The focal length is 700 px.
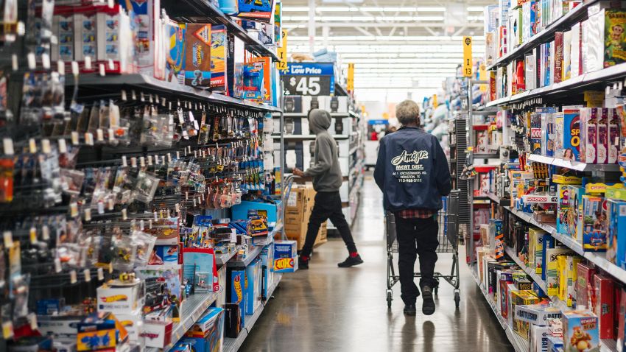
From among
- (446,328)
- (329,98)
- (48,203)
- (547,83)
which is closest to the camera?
(48,203)

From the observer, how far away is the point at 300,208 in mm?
8891

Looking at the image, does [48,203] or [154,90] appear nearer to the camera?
[48,203]

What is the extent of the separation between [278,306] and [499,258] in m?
2.00

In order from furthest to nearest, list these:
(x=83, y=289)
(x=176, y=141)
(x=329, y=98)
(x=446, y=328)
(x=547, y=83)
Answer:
(x=329, y=98), (x=446, y=328), (x=547, y=83), (x=176, y=141), (x=83, y=289)

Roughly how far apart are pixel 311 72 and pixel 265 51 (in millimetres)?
4304

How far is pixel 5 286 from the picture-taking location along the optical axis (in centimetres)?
211

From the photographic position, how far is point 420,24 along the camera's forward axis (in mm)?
21938

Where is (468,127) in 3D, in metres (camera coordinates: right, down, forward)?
(1.63, -0.51, 7.33)

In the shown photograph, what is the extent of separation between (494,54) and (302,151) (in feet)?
13.8

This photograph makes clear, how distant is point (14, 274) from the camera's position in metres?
2.14

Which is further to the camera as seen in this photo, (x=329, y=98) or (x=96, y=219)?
(x=329, y=98)

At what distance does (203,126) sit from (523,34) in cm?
245

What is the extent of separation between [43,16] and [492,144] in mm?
5485

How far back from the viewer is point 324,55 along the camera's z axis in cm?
1252

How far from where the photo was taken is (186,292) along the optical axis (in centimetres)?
384

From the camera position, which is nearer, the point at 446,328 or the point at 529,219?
the point at 529,219

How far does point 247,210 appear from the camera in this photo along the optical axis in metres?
6.05

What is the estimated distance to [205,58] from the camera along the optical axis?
12.3 feet

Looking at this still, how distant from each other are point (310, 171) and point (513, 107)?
2732mm

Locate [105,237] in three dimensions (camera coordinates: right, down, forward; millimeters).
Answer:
(-839, 249, 2840)

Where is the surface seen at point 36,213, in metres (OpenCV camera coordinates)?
(-0.96, 0.13, 2.45)

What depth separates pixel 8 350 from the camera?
7.45 ft
